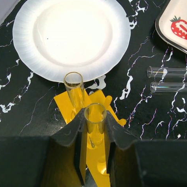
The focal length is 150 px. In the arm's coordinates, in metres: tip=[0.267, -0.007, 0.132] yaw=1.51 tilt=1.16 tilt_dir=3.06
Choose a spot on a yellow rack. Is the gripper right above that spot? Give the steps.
Yellow rack: at (97, 155)
Going straight down, the gripper lands at: (93, 126)
Offset right in the image ≈ 0.003 m
Offset up in the image ≈ -0.041 m
Image right, in the arm's axes = (cos(yaw), sin(yaw)) = (cos(1.51), sin(1.51)) = (0.061, 0.998)
Image up, in the arm's axes = (-sin(yaw), cos(yaw)) = (-0.998, 0.061)
Move = offset right × image right + offset up × image up = 0.003 × (0.061, 0.998) + (-0.041) × (-0.998, 0.061) = (0.041, 0.000) m
Goal = tip + move = (0.267, -0.007) + (0.041, 0.000) = (0.308, -0.007) m
Distance to move = √(0.041² + 0.000²) = 0.041 m
Lined up (within 0.02 m)? 0.041 ≥ 0.02, so no
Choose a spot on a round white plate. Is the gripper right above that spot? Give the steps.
Round white plate: at (71, 36)
Going straight down, the gripper lands at: (93, 126)
Offset right in the image ≈ -0.049 m
Offset up in the image ≈ 0.171 m
Image right, in the arm's axes = (cos(yaw), sin(yaw)) = (cos(1.51), sin(1.51)) = (0.061, 0.998)
Image up, in the arm's axes = (-sin(yaw), cos(yaw)) = (-0.998, 0.061)
Move = offset right × image right + offset up × image up = -0.049 × (0.061, 0.998) + 0.171 × (-0.998, 0.061) = (-0.174, -0.038) m
Goal = tip + move = (0.267, -0.007) + (-0.174, -0.038) = (0.093, -0.045) m
Distance to move = √((-0.174)² + (-0.038)²) = 0.178 m
Lined up (within 0.02 m)? 0.178 ≥ 0.02, so no
